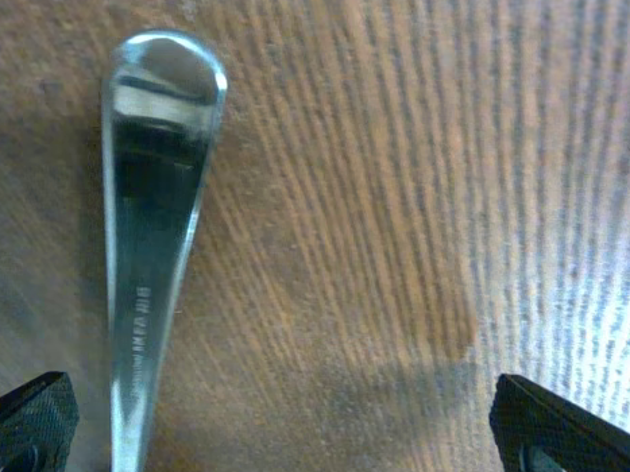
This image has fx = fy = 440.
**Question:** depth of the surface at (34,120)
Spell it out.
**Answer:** three inches

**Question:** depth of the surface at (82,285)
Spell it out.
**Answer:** four inches

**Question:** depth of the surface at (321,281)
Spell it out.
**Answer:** four inches

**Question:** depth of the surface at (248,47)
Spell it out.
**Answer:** three inches

